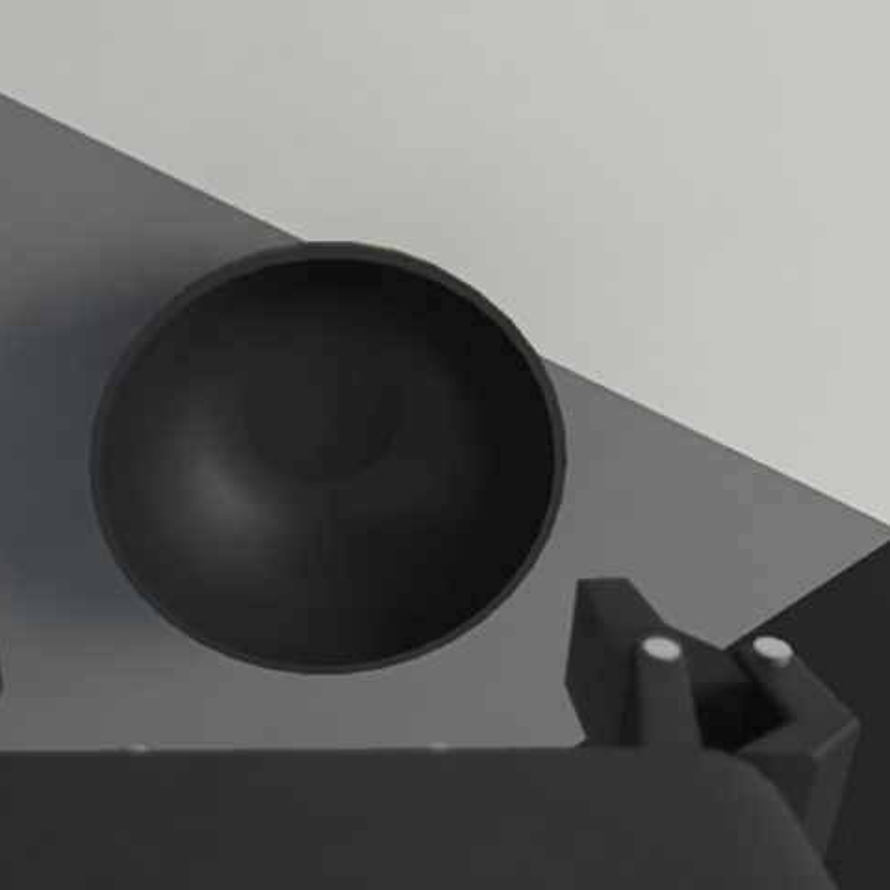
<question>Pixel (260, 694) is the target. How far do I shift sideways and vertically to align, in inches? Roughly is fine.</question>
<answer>0 inches left and 5 inches down.</answer>
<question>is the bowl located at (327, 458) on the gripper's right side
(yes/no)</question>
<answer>Yes</answer>
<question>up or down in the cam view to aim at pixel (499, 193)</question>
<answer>It has to go up to point at pixel (499, 193).</answer>
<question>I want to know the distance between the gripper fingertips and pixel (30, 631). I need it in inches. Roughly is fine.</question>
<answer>Approximately 8 inches.</answer>
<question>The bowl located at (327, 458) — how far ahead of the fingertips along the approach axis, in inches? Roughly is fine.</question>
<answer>6 inches forward.</answer>
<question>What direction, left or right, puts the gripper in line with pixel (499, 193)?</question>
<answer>I'd say right.</answer>
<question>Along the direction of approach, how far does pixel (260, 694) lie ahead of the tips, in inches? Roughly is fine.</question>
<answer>Approx. 6 inches.</answer>
